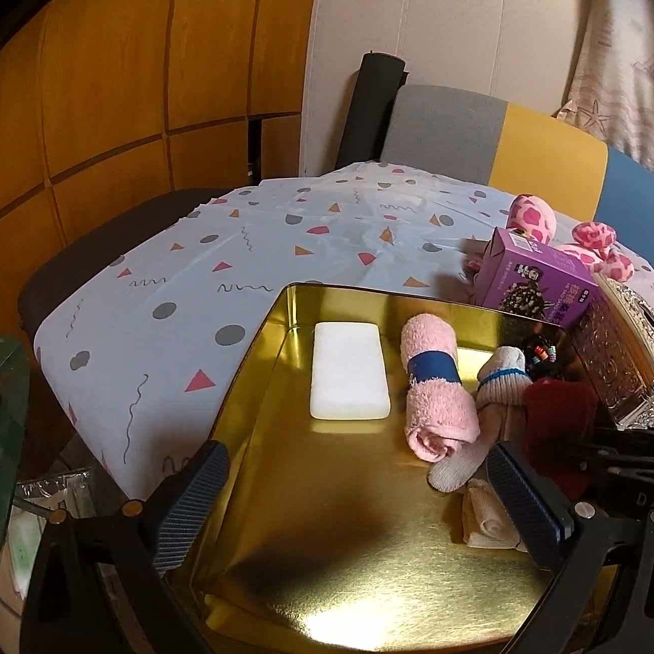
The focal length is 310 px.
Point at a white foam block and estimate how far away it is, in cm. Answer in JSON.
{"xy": [348, 378], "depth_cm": 22.6}
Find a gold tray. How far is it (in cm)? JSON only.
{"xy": [335, 528], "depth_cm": 16.7}
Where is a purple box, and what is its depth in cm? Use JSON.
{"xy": [537, 282], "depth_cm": 25.4}
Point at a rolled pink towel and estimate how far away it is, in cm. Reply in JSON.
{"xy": [436, 388], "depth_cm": 20.4}
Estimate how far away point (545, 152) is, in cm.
67.6
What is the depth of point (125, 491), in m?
0.162
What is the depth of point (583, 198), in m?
0.685
